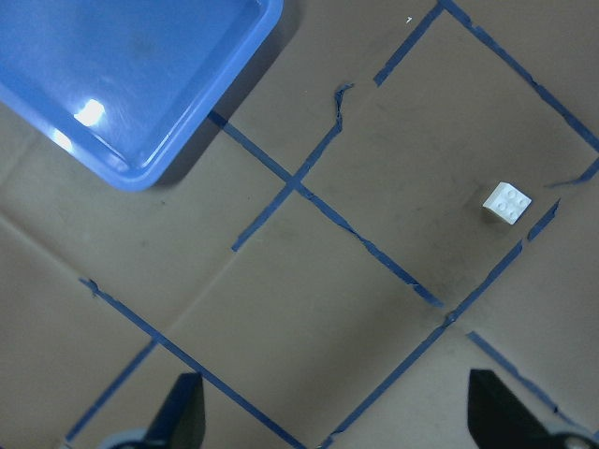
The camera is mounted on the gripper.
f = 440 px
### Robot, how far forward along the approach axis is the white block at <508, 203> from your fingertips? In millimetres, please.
approximately 293 mm

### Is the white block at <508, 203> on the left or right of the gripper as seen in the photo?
right

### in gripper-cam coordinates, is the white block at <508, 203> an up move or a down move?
up

